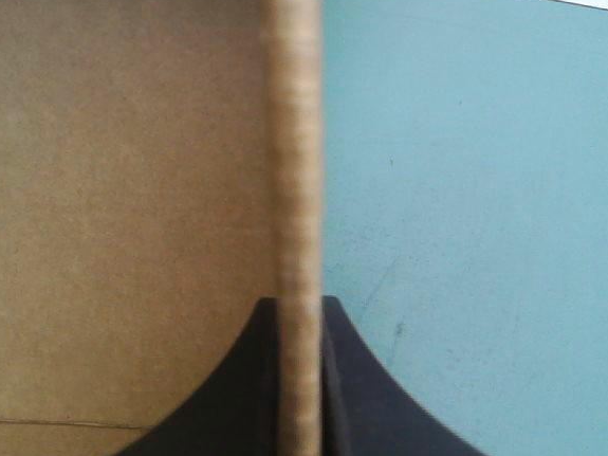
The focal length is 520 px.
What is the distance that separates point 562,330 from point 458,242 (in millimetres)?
98

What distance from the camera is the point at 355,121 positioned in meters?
0.485

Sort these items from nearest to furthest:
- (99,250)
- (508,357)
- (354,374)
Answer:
(354,374) → (99,250) → (508,357)

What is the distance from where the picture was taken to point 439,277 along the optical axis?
0.429m

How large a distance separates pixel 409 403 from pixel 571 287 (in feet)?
1.282

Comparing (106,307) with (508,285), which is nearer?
(106,307)

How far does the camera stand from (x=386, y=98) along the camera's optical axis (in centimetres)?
49.2

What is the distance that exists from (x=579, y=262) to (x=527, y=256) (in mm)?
40

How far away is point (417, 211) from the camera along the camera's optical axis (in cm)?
45.0

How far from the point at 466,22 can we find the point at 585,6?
0.116 metres

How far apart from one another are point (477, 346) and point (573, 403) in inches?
2.90

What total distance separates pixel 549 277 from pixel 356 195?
16.6 centimetres

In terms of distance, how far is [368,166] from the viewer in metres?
0.467

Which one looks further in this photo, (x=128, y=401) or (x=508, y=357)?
(x=508, y=357)

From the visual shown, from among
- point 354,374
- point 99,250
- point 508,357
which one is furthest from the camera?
point 508,357

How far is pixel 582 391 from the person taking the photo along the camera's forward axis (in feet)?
1.291

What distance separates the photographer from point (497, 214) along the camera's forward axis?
0.445 m

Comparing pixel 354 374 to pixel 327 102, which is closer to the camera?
pixel 354 374

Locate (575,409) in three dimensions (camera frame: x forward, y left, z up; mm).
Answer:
(390, -194, -129)

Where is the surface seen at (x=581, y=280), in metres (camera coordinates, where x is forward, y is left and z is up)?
(0.422, -0.217, -0.041)

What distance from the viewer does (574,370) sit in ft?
1.308

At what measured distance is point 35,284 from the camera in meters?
0.180

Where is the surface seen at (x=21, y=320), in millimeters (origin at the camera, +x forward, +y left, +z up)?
(183, 98, -32)
